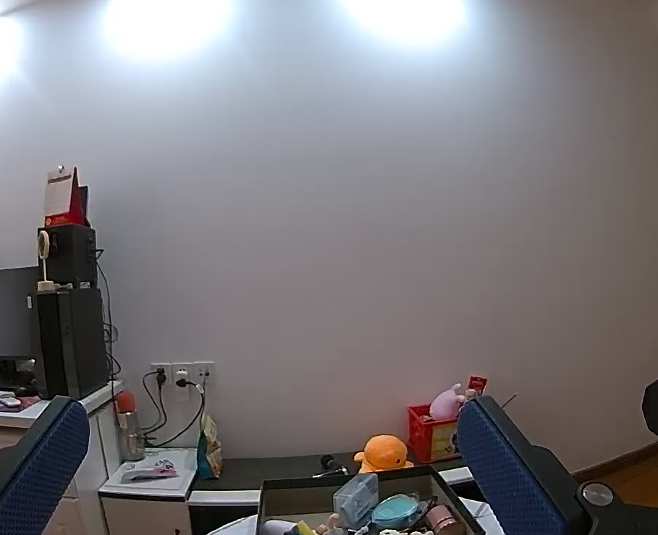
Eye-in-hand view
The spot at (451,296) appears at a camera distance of 1.72 metres.
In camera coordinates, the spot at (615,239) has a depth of 1.84 metres.
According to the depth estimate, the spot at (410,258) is 1.71 metres from the camera.
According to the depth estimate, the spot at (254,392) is 1.61 metres from the camera.
